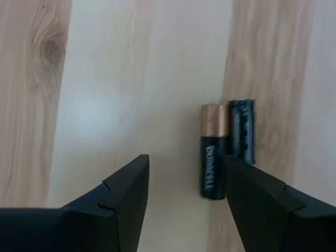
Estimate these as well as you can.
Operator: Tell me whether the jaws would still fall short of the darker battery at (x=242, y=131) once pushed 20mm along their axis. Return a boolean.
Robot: false
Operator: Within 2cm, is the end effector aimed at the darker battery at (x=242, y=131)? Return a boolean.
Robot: false
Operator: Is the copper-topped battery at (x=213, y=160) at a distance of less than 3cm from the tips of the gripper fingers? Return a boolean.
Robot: true
